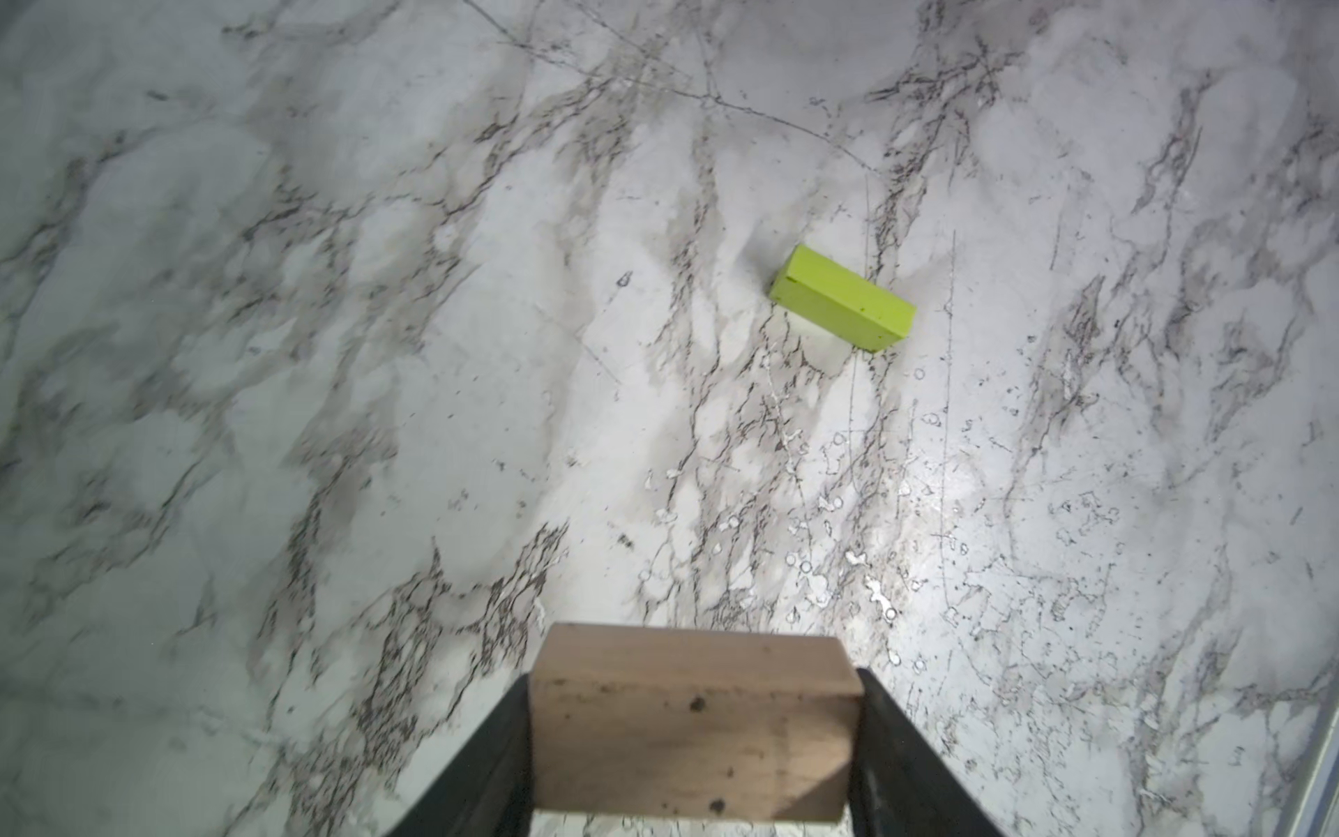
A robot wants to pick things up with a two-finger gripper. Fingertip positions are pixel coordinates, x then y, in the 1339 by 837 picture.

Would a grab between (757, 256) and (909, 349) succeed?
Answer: Yes

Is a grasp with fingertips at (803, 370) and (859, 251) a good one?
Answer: Yes

